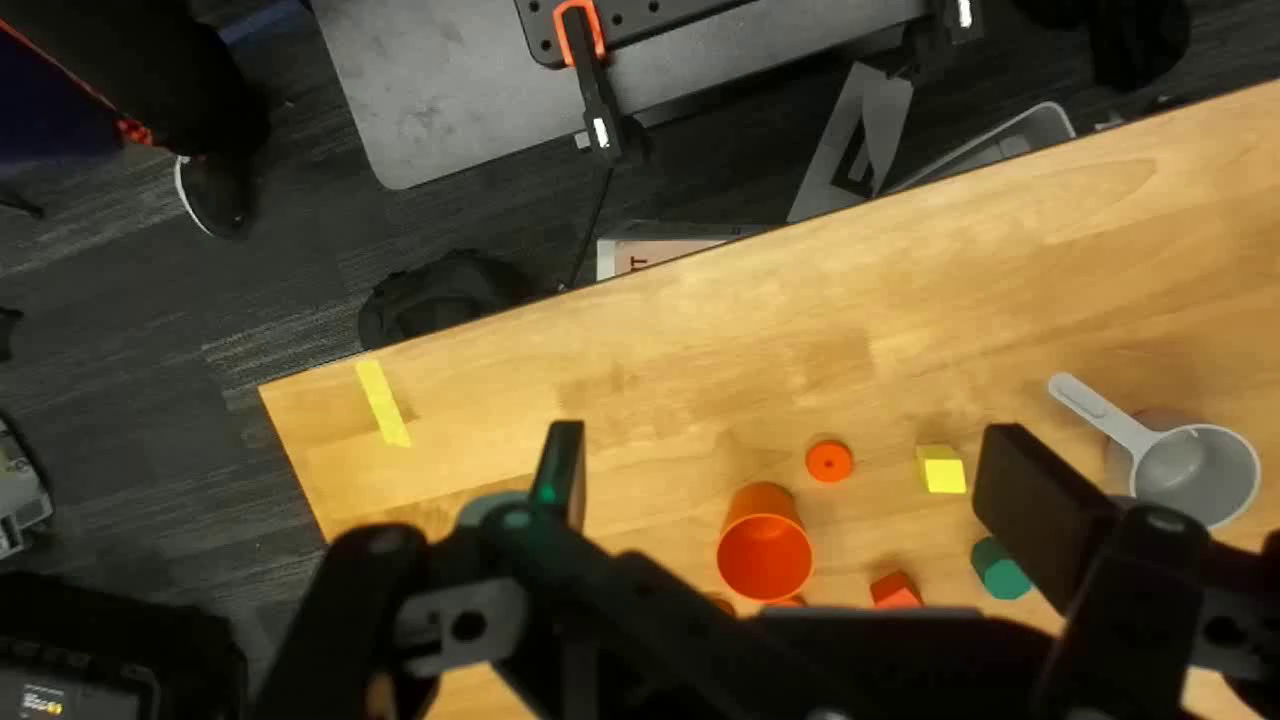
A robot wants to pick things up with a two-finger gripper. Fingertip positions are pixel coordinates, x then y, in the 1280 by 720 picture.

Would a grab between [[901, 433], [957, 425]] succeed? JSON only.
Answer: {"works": false, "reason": "slips"}

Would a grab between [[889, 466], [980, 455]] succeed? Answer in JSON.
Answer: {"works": true}

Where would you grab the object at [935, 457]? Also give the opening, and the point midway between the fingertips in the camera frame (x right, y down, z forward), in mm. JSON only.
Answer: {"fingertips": [[902, 462], [965, 460]], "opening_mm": 50, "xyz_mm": [242, 81, 611]}

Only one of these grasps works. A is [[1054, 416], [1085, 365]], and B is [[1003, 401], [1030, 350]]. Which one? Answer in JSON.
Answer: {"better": "A", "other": "misses"}

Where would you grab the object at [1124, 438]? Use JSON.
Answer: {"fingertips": [[1094, 443], [1124, 393]]}

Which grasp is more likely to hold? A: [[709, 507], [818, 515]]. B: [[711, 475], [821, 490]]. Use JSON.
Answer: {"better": "A", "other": "slips"}

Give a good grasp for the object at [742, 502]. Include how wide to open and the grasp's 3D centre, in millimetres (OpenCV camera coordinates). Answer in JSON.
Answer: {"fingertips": [[711, 515], [813, 506]], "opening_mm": 82, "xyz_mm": [97, 119, 596]}

